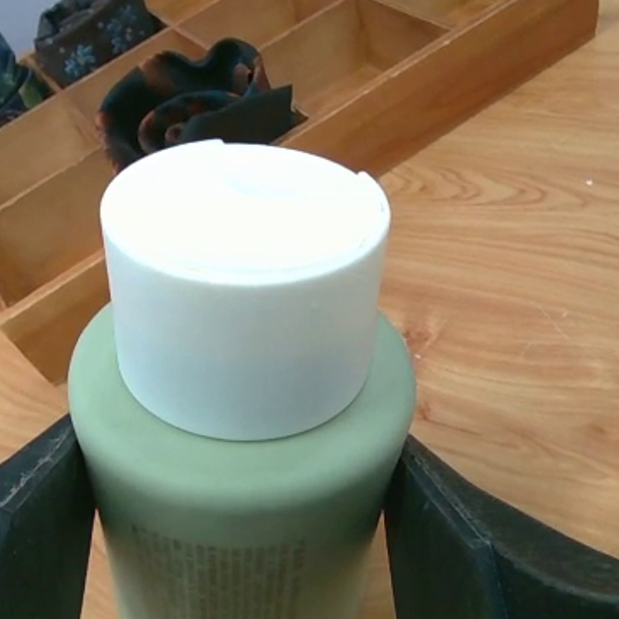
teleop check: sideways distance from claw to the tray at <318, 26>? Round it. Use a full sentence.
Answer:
The left/right displacement of the tray at <318, 26> relative to the tool tip is 0.03 m right.
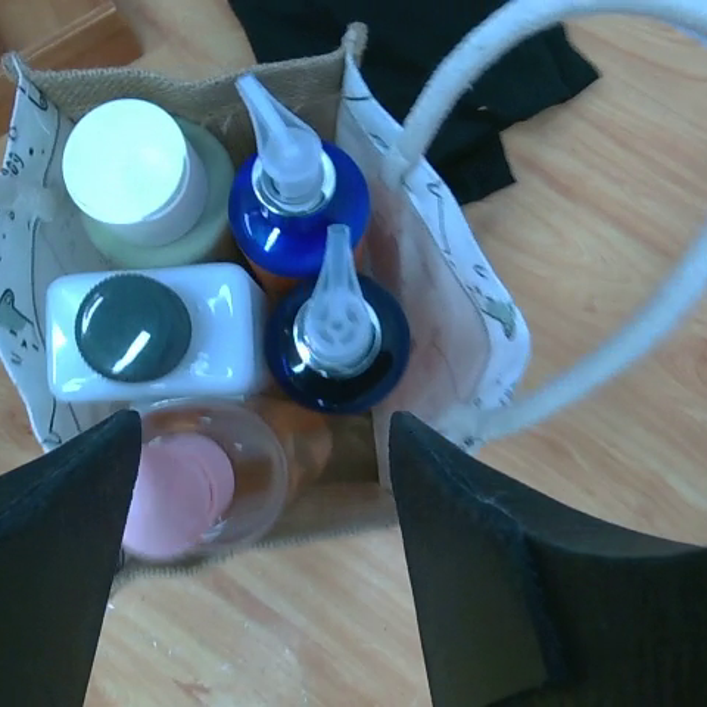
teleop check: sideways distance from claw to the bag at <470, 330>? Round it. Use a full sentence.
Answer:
The left/right displacement of the bag at <470, 330> relative to the tool tip is 0.08 m right.
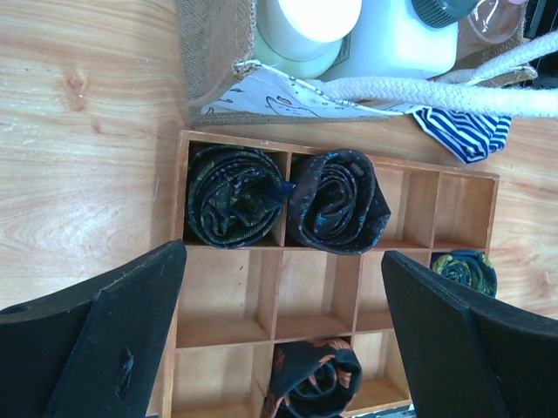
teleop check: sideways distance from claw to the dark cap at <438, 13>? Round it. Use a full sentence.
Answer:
The left/right displacement of the dark cap at <438, 13> relative to the tool tip is 0.08 m right.
